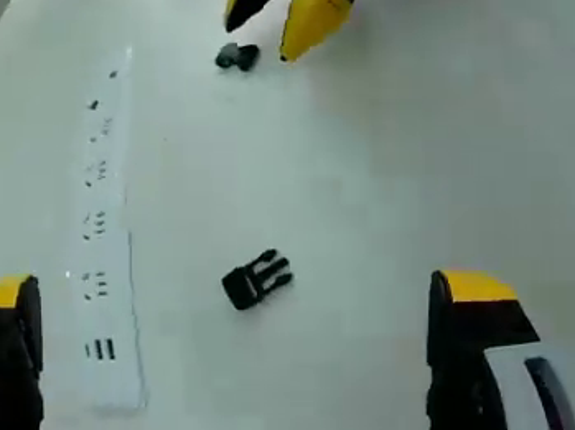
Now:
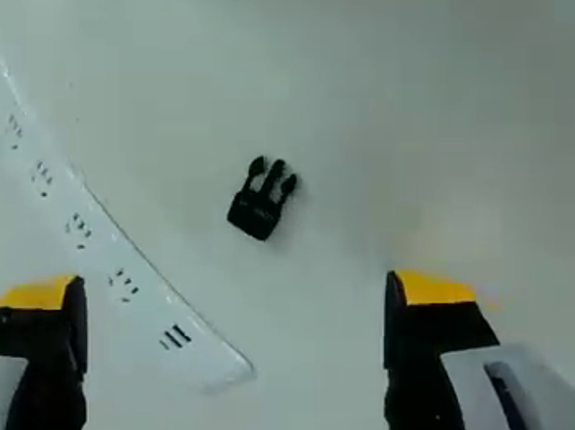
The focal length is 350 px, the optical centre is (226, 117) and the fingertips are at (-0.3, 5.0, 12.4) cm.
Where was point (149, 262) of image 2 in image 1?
[130, 278]
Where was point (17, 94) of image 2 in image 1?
[123, 107]
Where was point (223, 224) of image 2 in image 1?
[215, 283]
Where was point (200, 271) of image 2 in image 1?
[169, 307]
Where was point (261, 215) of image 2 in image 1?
[251, 289]
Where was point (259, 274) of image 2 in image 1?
[216, 335]
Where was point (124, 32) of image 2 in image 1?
[237, 121]
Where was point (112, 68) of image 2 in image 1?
[211, 137]
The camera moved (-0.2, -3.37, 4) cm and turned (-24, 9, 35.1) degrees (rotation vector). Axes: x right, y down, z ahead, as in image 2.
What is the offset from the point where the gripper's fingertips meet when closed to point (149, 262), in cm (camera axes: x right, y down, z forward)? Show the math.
In image 1: (130, 278)
Lens distortion: too large to triangulate
Estimated depth ≈ 16.6 cm
Right of the camera ≈ -4.0 cm
Down from the camera ≈ 7.5 cm
From the fingertips = (right, down, depth) − fingertips = (-4.0, 7.5, 16.6) − (-0.3, 5.0, 12.4) = (-3.7, 2.5, 4.2) cm
Between the fingers? no
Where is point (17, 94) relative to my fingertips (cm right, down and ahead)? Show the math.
In image 1: (123, 107)
Lens distortion: too large to triangulate
Estimated depth ≈ 20.3 cm
Right of the camera ≈ -14.0 cm
Down from the camera ≈ -1.5 cm
From the fingertips = (right, down, depth) − fingertips = (-14.0, -1.5, 20.3) − (-0.3, 5.0, 12.4) = (-13.7, -6.5, 7.9) cm
Between the fingers? no
